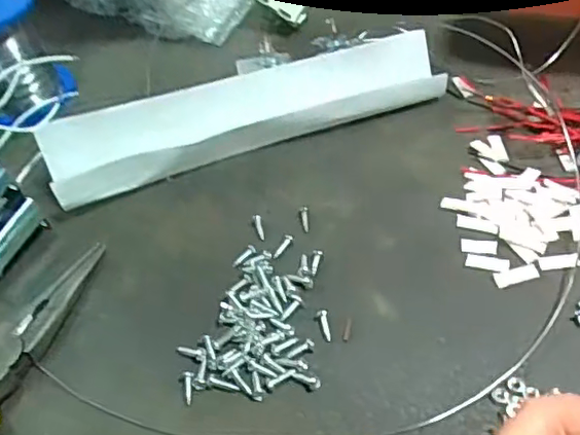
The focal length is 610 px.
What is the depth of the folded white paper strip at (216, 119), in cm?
35.2
